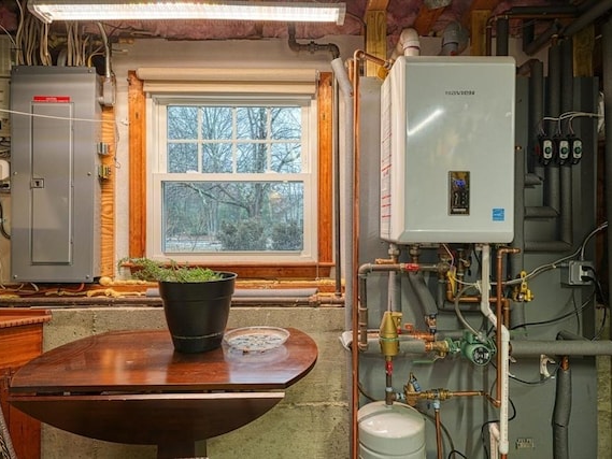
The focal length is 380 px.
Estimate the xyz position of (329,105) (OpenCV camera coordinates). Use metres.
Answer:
(0.13, -0.69, 2.10)

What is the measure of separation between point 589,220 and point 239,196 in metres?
1.80

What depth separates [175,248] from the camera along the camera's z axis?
2173 millimetres

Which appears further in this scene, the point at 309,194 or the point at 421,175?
the point at 309,194

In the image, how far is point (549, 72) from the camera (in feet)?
5.89

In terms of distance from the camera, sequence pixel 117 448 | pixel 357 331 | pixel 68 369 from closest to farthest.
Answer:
pixel 68 369
pixel 357 331
pixel 117 448

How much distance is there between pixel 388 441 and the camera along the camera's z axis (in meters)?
1.48

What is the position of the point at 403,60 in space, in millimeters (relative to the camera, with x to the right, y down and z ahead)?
(372, -642, 1424)

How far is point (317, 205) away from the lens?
212 centimetres

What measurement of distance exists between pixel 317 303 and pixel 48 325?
1.34 metres

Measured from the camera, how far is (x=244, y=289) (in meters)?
2.00

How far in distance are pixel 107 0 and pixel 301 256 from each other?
149cm

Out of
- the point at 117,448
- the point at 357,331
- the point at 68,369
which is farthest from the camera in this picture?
the point at 117,448

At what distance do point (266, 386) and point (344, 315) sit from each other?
29.1 inches

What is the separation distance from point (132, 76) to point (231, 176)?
0.76 meters

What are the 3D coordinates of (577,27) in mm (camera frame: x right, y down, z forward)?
(1287, -960, 1759)

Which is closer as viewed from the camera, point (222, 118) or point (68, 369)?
point (68, 369)

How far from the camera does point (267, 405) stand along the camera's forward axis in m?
1.22

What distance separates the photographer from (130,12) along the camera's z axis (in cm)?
168

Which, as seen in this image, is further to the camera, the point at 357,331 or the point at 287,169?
the point at 287,169

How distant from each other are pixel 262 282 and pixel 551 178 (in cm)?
153

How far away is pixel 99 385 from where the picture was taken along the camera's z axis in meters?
1.23

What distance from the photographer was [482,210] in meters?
1.42
